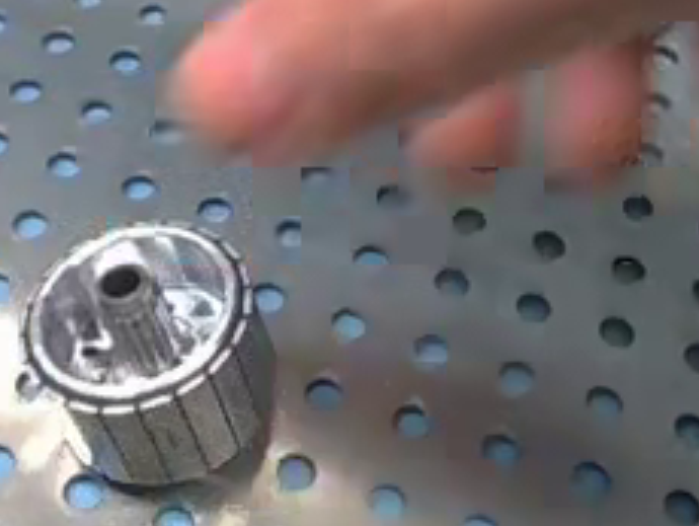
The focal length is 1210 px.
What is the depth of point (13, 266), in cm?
22.8
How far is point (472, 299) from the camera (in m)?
0.23
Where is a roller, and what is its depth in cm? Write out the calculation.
Pixel: (150, 351)
Edge pixels: (106, 235), (195, 484)
Apparent span = √((195 − 106)² + (484 − 235)²) = 264 px
Physical span ≈ 4.3 cm
Distance = focal length × physical span ÷ apparent span = 1210 × 4.3 ÷ 264 = 19.7 cm
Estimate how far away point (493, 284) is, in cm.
23.4
